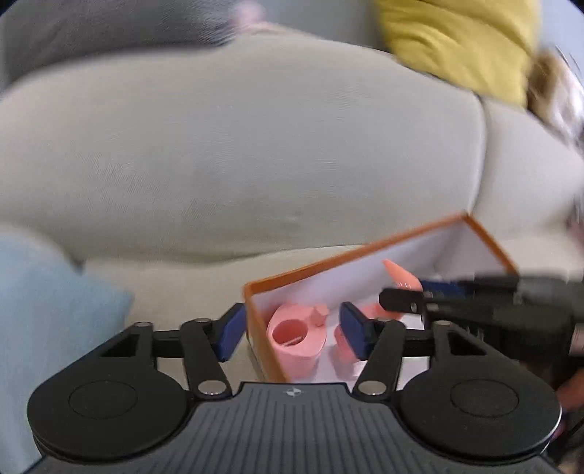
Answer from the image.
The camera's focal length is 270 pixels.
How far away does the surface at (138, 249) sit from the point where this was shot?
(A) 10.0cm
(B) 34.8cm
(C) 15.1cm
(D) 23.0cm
B
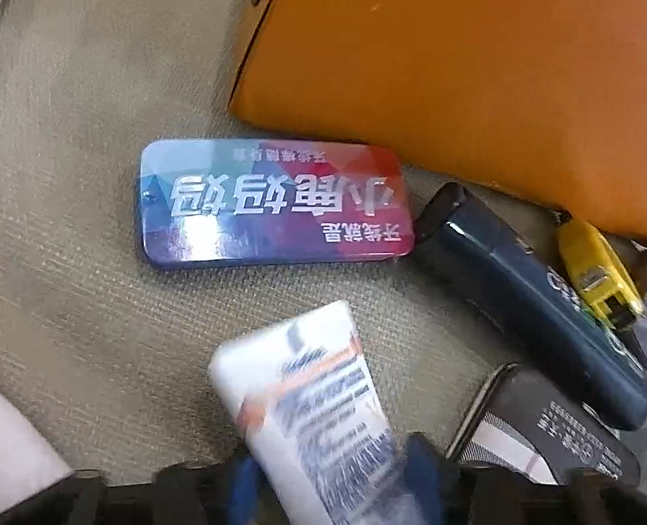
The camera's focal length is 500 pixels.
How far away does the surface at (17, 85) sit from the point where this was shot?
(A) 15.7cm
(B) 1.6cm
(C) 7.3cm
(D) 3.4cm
A
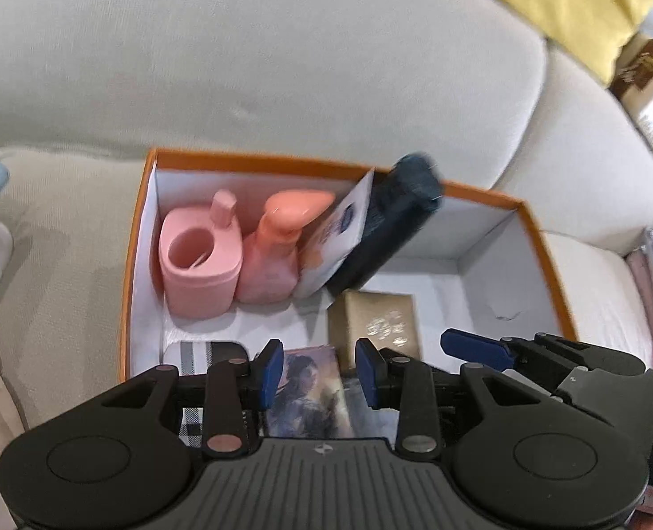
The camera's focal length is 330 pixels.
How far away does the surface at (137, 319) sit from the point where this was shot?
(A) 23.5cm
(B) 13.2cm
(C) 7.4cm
B
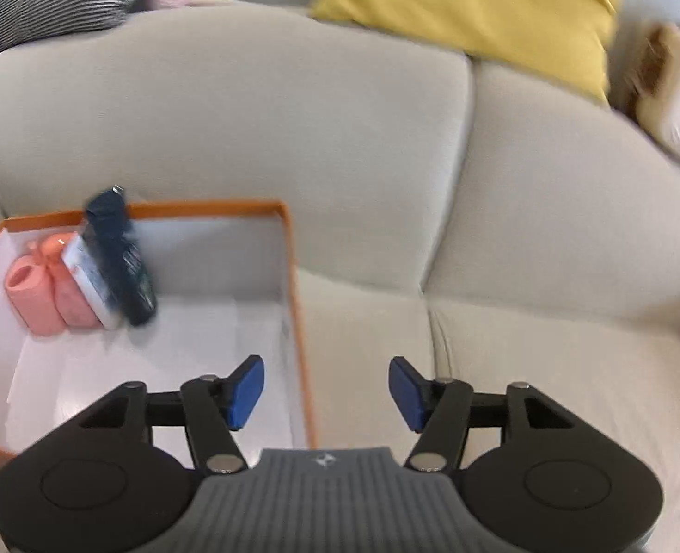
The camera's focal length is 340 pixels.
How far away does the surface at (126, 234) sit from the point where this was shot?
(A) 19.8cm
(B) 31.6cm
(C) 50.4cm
A
